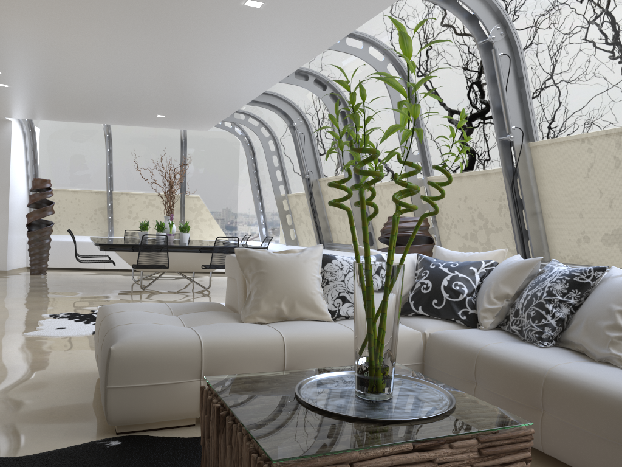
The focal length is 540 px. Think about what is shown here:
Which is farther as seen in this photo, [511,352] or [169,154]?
[169,154]

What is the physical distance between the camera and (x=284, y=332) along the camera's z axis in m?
3.05

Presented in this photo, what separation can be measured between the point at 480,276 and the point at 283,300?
1.37 meters

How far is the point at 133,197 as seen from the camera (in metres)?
11.8

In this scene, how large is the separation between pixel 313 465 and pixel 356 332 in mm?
642

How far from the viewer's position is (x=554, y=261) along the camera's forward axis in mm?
3332

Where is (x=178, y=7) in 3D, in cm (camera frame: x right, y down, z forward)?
(-113, -192, 458)

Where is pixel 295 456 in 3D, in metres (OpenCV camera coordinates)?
(-0.04, 0.63, 1.51)

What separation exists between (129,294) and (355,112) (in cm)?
672

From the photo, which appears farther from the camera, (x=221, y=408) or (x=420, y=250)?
(x=420, y=250)

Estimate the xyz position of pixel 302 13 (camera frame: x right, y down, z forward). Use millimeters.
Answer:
(-75, -1878, 4595)

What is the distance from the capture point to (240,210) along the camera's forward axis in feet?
40.4

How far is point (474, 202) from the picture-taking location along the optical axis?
5.75 metres

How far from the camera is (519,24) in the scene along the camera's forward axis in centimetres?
466

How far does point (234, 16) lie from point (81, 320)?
3.44 meters

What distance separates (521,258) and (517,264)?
0.33 m

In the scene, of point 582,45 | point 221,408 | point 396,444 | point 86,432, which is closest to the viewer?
point 396,444

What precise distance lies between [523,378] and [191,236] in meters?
10.4

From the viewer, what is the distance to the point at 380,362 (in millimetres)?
2035

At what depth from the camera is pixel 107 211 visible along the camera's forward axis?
37.9ft

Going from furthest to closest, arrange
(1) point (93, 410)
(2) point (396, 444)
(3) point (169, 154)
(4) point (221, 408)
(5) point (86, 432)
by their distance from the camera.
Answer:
(3) point (169, 154) > (1) point (93, 410) > (5) point (86, 432) > (4) point (221, 408) > (2) point (396, 444)

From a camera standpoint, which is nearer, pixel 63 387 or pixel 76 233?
pixel 63 387

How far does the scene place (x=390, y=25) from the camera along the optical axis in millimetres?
5639
